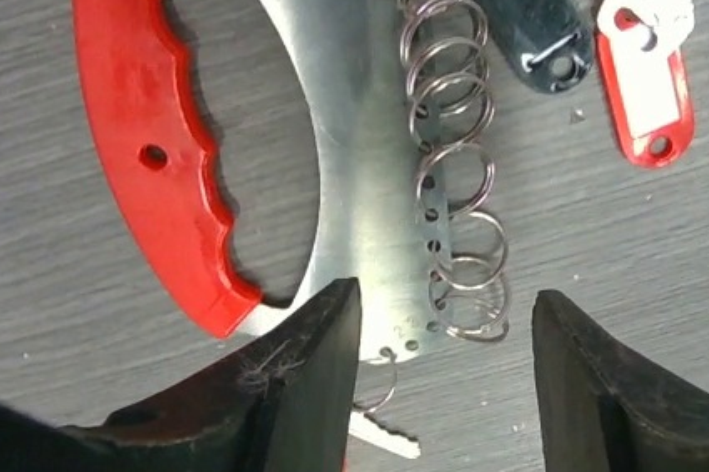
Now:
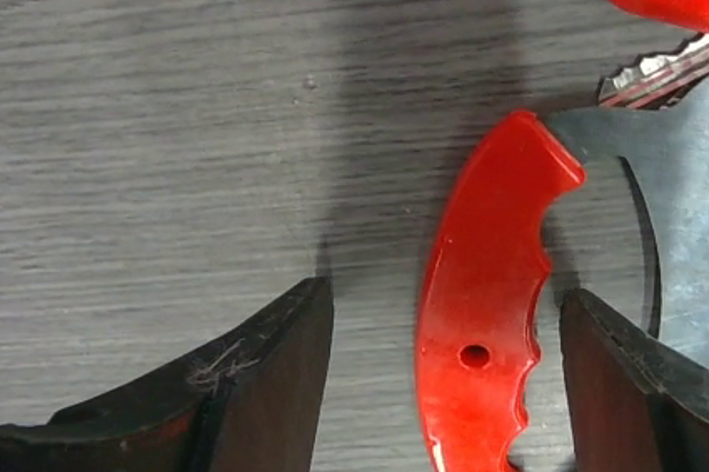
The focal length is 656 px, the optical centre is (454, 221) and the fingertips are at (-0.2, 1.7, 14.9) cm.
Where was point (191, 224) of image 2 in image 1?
out of view
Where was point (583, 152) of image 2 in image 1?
out of view
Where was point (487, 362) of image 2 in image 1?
[167, 162]
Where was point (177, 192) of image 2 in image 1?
out of view
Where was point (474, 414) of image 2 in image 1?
[177, 221]
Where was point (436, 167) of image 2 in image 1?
out of view
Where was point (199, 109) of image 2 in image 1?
out of view
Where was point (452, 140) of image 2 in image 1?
out of view
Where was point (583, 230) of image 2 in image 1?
[210, 17]
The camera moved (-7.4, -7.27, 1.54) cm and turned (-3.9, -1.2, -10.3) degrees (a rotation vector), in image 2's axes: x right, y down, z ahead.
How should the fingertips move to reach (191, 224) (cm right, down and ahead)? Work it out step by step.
Same point in image 1: out of view, so can't triangulate
Estimated depth: about 14.4 cm
Right of the camera = (x - centre x) * depth / focal length = (191 - 454) * 14.4 / 656 = -5.8 cm
Down from the camera = (y - centre y) * depth / focal length = (224 - 221) * 14.4 / 656 = 0.1 cm
Offset = (right, down, depth) - fingertips = (-5.8, 0.1, 14.4) - (-0.2, 1.7, 14.9) = (-5.6, -1.6, -0.5) cm
Is that point where the fingertips would close? no
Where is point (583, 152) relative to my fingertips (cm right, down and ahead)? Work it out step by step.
Same point in image 1: out of view, so can't triangulate
Estimated depth: about 13.1 cm
Right of the camera = (x - centre x) * depth / focal length = (583 - 454) * 13.1 / 656 = 2.6 cm
Down from the camera = (y - centre y) * depth / focal length = (152 - 221) * 13.1 / 656 = -1.4 cm
Offset = (right, down, depth) - fingertips = (2.6, -1.4, 13.1) - (-0.2, 1.7, 14.9) = (2.8, -3.1, -1.8) cm
Is that point where the fingertips would close? no
